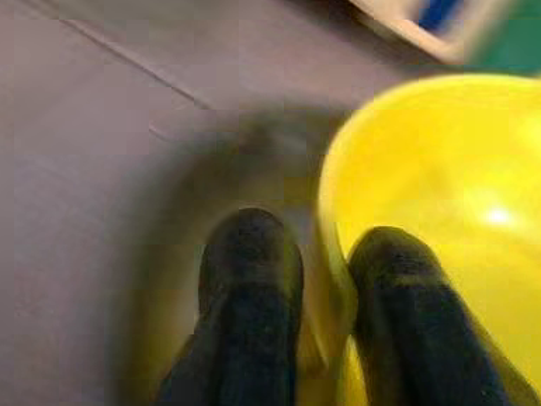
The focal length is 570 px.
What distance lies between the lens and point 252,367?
6.1 centimetres

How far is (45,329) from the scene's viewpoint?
131mm

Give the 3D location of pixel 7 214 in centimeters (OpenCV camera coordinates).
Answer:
(-6.8, 0.3, 14.8)

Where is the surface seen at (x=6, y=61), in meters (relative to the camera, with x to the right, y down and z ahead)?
(-0.085, -0.045, 0.185)

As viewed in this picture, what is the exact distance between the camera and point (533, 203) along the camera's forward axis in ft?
0.537

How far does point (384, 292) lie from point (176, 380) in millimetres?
31

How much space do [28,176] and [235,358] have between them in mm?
118

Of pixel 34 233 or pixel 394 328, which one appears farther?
pixel 34 233

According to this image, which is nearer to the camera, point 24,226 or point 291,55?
point 24,226

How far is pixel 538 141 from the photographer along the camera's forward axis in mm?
160

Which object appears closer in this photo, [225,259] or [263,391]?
[263,391]

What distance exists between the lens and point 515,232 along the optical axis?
0.164 m

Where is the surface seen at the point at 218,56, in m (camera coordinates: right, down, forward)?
(-0.020, -0.057, 0.225)

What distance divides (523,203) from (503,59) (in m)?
0.097

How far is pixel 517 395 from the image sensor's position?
61mm

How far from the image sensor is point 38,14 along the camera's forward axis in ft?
0.674

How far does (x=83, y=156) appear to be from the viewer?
0.170 meters

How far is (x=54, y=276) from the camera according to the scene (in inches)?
5.54

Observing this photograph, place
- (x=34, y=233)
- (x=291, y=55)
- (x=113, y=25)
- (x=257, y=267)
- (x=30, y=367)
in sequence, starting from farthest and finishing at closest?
(x=291, y=55) → (x=113, y=25) → (x=34, y=233) → (x=30, y=367) → (x=257, y=267)

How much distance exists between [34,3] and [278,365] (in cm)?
19.0

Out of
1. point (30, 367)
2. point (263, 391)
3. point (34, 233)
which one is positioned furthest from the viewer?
point (34, 233)

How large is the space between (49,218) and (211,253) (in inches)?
3.11
